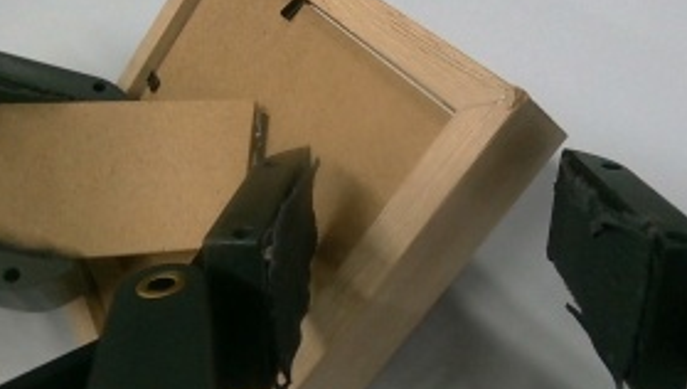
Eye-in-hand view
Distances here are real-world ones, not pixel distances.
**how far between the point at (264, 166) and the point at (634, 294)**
The point at (264, 166) and the point at (634, 294) are 61mm apart.

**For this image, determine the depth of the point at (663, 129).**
From the lens, the point at (663, 129) is about 152mm away.

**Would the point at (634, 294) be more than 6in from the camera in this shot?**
No

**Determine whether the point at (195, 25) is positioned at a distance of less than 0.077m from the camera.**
No

